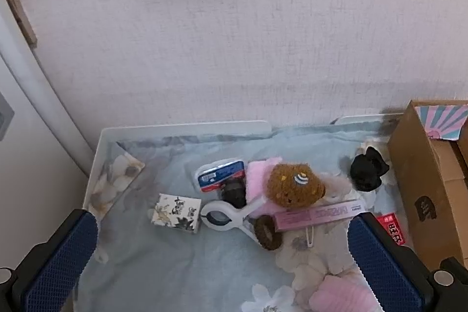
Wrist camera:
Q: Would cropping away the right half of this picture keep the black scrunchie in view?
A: no
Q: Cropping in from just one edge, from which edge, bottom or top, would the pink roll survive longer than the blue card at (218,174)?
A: top
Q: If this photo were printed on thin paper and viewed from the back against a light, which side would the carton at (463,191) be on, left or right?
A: left
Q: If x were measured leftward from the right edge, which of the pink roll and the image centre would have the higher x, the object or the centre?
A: the centre
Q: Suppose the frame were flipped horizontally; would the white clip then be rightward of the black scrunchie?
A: yes
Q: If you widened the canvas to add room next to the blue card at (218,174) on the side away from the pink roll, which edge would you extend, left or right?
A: left
